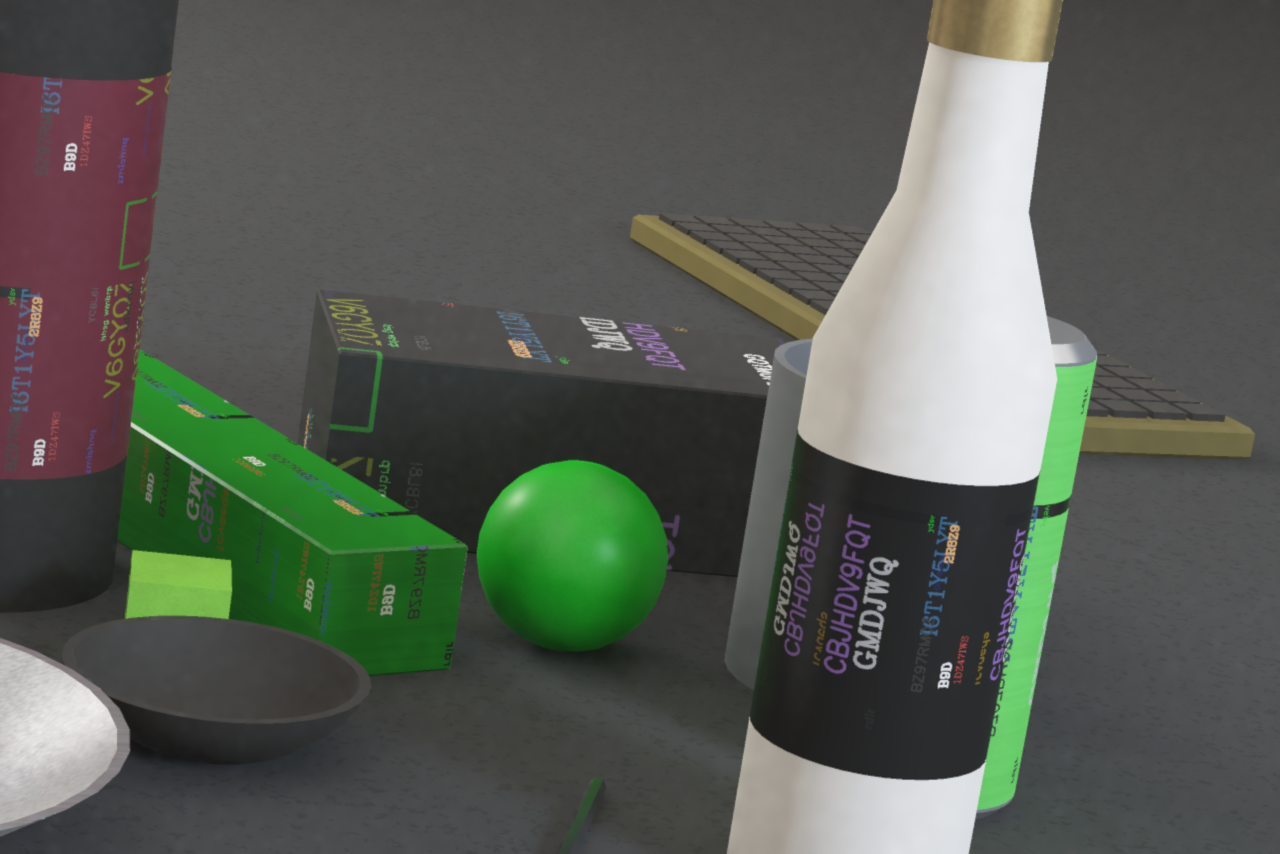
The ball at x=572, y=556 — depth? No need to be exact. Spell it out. ninety-three centimetres
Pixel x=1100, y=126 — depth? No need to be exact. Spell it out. two hundred twenty-five centimetres
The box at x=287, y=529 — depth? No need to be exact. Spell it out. ninety-one centimetres
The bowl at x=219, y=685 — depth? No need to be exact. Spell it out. eighty-seven centimetres
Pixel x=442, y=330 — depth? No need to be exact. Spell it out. one hundred seven centimetres
